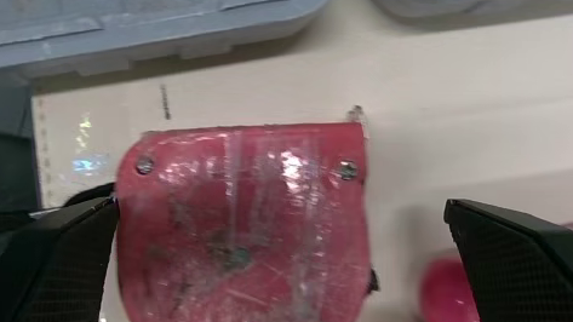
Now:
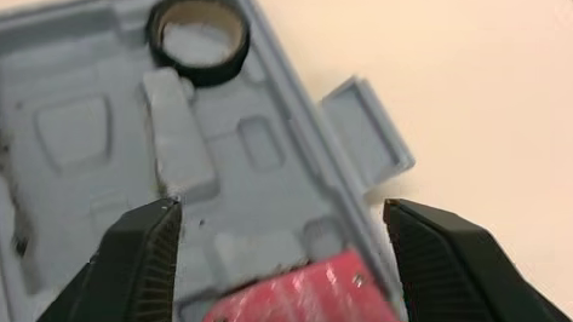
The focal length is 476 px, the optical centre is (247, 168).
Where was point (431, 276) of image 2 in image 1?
on the gripper
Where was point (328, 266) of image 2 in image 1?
moved
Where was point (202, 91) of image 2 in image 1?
out of view
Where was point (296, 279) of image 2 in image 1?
moved
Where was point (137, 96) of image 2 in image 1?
out of view
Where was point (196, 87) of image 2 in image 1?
out of view
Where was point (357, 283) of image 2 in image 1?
moved
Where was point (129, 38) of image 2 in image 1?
out of view
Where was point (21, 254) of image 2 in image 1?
out of view
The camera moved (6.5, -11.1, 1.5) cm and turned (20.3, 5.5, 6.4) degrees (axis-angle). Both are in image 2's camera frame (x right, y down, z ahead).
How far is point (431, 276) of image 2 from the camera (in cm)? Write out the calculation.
In image 1: it moves with the camera, so can't triangulate
Depth ~ 8.0 cm
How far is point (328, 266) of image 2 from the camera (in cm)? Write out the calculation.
In image 1: it moved, so can't triangulate
Depth ~ 15.0 cm
